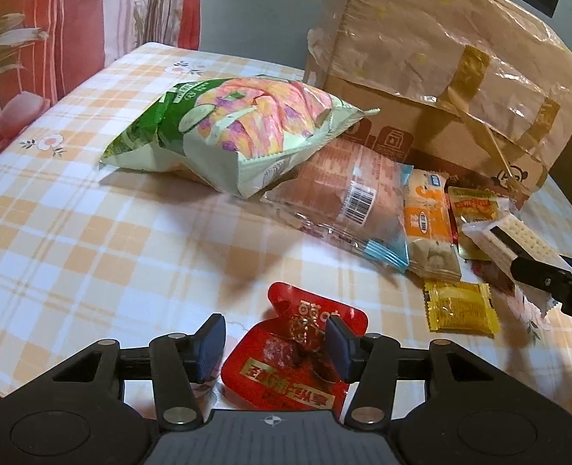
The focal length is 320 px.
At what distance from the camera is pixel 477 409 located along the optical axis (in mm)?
54

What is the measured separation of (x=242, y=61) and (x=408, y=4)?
0.342 metres

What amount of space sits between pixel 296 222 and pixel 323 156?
0.054 meters

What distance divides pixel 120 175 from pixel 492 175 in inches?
14.59

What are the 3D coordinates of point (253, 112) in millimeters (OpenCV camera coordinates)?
(-17, -65, 164)

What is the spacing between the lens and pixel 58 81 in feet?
1.082

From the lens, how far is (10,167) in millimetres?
210

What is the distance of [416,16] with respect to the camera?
0.633 ft

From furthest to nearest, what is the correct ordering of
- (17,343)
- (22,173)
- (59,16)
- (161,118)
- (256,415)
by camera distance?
(59,16)
(22,173)
(161,118)
(17,343)
(256,415)

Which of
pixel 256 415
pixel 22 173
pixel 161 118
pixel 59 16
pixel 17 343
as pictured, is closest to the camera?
pixel 256 415

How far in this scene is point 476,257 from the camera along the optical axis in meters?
0.253

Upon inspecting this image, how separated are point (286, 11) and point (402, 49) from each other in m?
1.223

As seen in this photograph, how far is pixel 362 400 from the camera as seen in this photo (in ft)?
0.209

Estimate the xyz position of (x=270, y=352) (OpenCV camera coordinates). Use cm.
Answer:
(-0.7, 5.6, 14.1)

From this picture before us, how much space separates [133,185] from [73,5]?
33.3cm

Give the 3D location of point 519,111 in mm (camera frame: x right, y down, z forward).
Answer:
(231, -121, 235)

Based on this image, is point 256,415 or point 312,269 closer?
point 256,415

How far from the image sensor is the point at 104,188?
0.219m

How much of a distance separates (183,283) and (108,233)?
2.62 inches

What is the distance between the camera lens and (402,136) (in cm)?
28.0

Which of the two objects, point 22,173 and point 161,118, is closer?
point 161,118

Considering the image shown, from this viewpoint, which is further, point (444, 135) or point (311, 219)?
point (444, 135)

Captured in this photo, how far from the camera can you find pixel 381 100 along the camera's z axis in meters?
0.255
